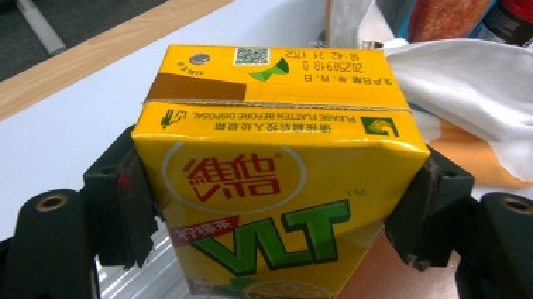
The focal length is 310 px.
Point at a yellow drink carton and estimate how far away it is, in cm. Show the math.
Pixel: (277, 193)
Endpoints: (146, 169), (413, 177)
Size in the image = √((413 − 146)² + (177 − 169)²) = 267 px
True size ≈ 6.7 cm
Depth = focal length × true size ÷ size in the image = 310 × 6.7 ÷ 267 = 7.8 cm
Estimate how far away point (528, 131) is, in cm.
19.8
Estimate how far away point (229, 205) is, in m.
0.09
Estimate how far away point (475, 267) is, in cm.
6.5
